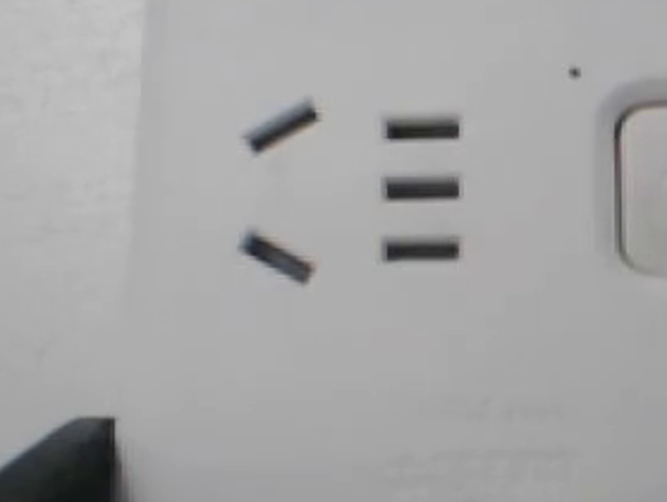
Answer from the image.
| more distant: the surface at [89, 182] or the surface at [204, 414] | The surface at [89, 182]. |
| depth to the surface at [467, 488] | 101 mm. |
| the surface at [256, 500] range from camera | 98 mm. |
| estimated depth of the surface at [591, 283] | 104 mm. |
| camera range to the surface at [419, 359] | 104 mm. |
